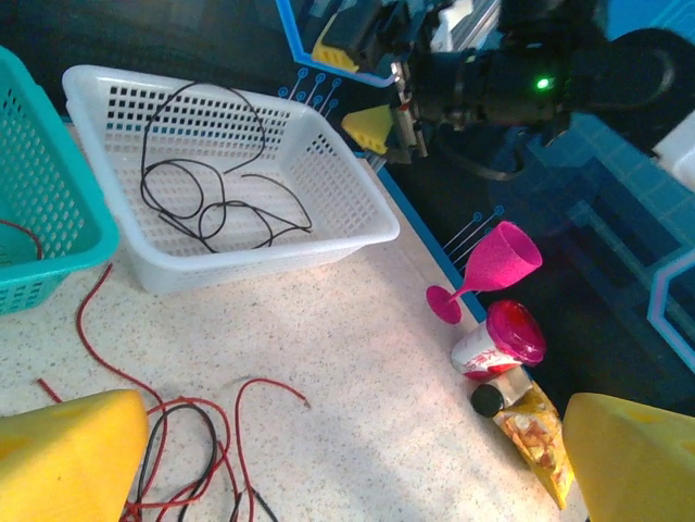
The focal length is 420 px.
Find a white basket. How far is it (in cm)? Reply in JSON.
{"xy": [358, 218], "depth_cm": 59.7}
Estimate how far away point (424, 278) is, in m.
0.718
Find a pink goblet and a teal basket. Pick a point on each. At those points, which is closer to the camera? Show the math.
Pink goblet: pixel (494, 266), depth ≈ 59.6 cm
Teal basket: pixel (60, 233), depth ≈ 35.3 cm
Compare the depths: 35.3 < 59.6
Answer: teal basket
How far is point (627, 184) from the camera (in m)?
0.603
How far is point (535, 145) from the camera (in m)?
0.689
